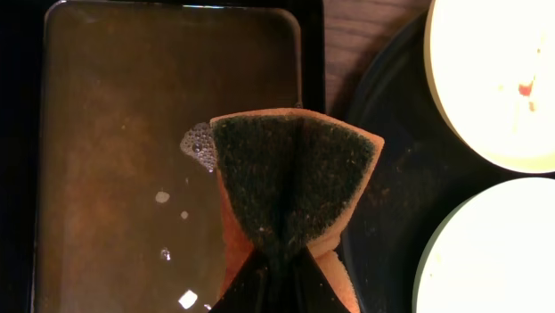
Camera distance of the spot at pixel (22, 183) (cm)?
Estimated at 17.6 cm.

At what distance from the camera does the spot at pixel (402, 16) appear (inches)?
The depth is 8.9 in.

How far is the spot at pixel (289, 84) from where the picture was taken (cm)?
It's roughly 21.1 cm from the lens.

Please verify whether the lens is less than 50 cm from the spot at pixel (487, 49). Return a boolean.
True

